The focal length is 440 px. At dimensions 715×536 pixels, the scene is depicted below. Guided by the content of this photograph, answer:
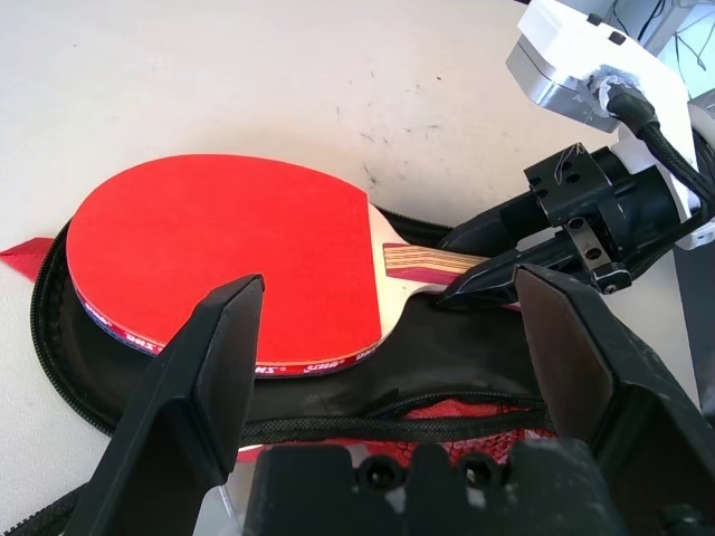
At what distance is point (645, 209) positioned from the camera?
204 millimetres

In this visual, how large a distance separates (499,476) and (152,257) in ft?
0.672

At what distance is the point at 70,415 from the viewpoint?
19.0 centimetres

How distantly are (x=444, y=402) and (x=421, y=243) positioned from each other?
109mm

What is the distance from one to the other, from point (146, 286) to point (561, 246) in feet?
0.660

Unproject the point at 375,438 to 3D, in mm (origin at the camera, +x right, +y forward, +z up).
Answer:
(8, 196, -75)

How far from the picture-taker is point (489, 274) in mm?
234

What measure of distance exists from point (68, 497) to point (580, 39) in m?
0.271

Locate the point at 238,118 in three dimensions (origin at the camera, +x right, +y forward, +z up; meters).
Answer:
(-0.092, 0.340, 0.117)

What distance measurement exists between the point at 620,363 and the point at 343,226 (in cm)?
19.6

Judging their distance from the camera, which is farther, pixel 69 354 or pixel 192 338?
pixel 69 354

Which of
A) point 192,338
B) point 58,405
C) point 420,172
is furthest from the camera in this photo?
point 420,172

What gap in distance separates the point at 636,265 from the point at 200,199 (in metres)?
0.229

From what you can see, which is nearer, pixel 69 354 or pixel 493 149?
pixel 69 354

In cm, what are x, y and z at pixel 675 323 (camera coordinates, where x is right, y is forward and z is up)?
(21.2, 29.2, -3.5)

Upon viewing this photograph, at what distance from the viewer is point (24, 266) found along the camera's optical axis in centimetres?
22.6

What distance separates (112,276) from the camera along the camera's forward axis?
209mm

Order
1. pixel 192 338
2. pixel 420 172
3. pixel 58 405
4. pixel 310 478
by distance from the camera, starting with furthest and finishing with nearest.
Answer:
1. pixel 420 172
2. pixel 58 405
3. pixel 192 338
4. pixel 310 478

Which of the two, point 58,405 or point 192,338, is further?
point 58,405

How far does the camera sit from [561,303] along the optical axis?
96mm

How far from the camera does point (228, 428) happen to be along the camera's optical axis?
9.0cm

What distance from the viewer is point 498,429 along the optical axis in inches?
8.25

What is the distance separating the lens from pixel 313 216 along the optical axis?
0.858ft
